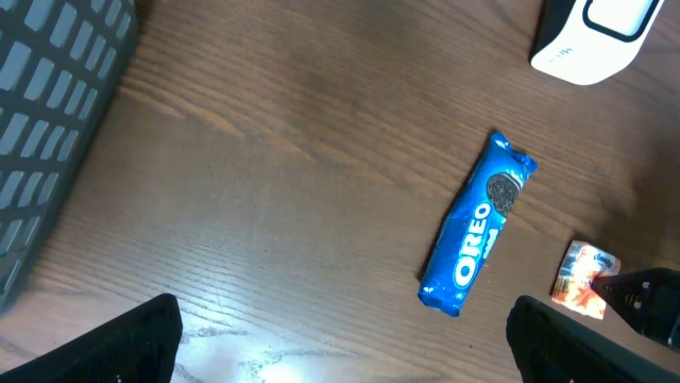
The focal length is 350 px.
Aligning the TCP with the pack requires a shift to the right.
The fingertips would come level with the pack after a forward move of 23.0cm.
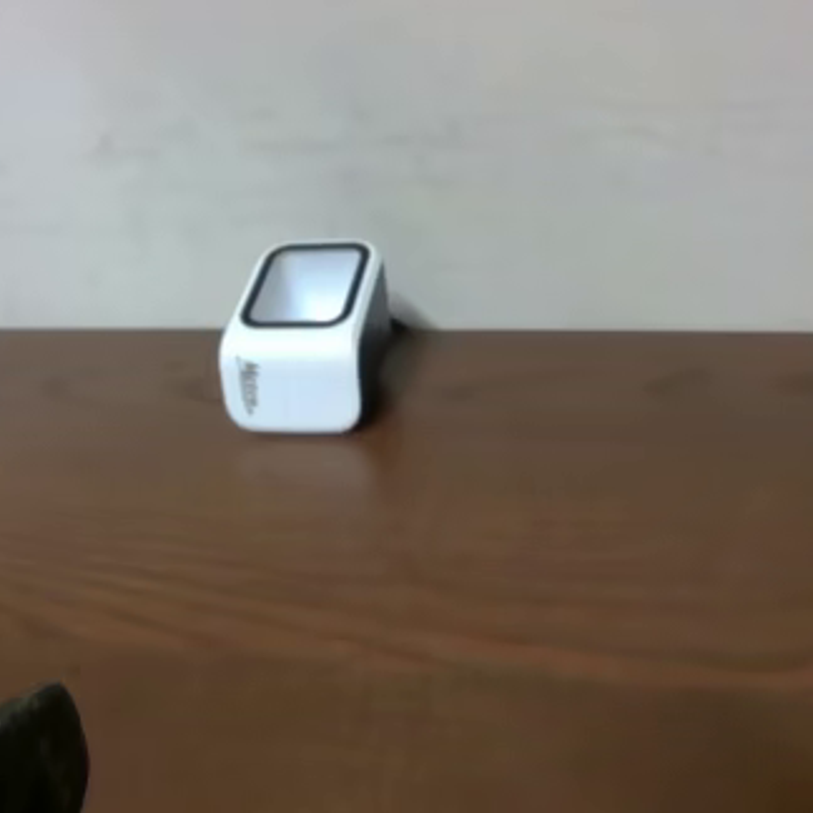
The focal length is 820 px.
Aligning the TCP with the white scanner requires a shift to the left.
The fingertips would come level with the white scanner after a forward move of 39.6cm.
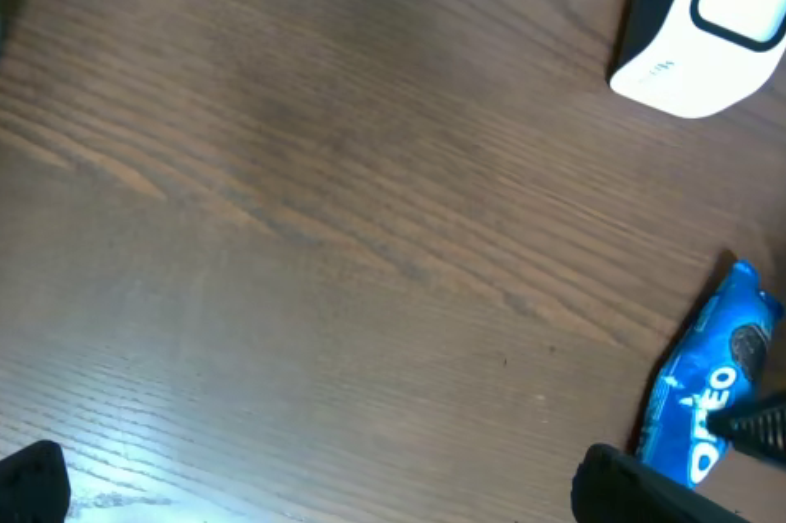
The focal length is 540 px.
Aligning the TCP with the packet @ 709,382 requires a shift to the right.
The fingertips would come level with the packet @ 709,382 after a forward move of 23.8cm.
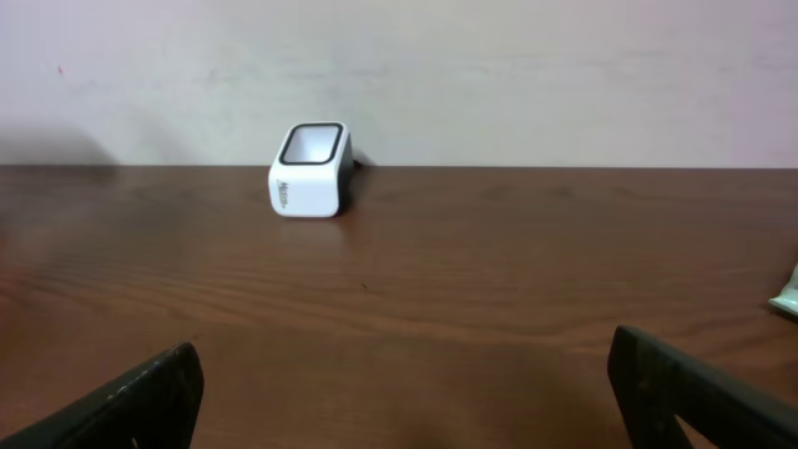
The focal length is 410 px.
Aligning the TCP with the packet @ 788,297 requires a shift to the right.
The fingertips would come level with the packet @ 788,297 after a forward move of 19.2cm.
